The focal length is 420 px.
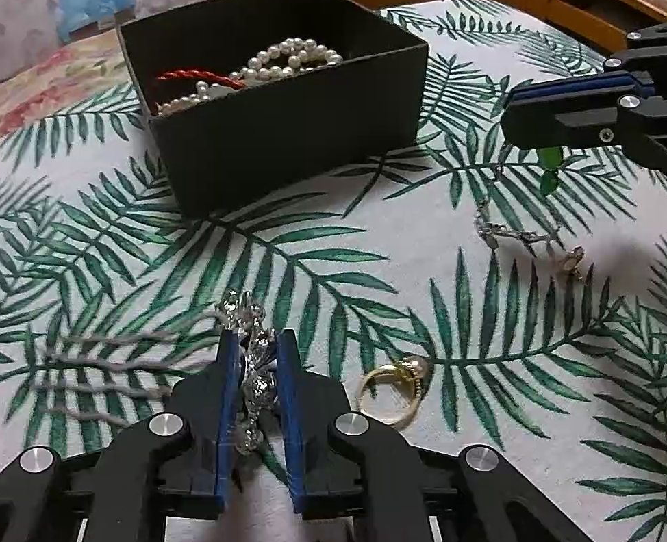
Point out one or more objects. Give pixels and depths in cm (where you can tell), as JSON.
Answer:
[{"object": "rhinestone hair comb", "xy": [253, 376]}, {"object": "gold ring", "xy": [393, 382]}, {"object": "wavy prongs", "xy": [108, 365], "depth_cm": 13.8}, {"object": "leaf-print tablecloth", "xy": [499, 444]}]

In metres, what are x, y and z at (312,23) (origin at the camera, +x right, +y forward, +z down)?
(-0.008, 0.243, -0.162)

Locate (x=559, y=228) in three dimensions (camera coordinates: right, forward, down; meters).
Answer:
(0.110, 0.183, -0.018)

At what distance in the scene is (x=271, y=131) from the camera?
0.162m

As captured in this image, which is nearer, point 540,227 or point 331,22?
point 540,227

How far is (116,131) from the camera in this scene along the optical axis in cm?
22.2

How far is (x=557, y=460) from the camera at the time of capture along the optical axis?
12.3cm

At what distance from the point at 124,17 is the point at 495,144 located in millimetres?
1862

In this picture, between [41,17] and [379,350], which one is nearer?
[379,350]

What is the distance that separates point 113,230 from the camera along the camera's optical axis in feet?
0.576

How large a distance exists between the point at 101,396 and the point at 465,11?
0.427 meters

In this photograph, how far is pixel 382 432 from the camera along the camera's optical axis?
80 millimetres

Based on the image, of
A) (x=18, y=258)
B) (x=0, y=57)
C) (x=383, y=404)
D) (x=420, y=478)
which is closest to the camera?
(x=420, y=478)

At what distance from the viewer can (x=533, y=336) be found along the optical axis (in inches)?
5.94

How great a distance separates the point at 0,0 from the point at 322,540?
6.946 ft

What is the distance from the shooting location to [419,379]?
0.135 m

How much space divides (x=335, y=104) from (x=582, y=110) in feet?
0.330

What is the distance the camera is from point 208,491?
66 millimetres
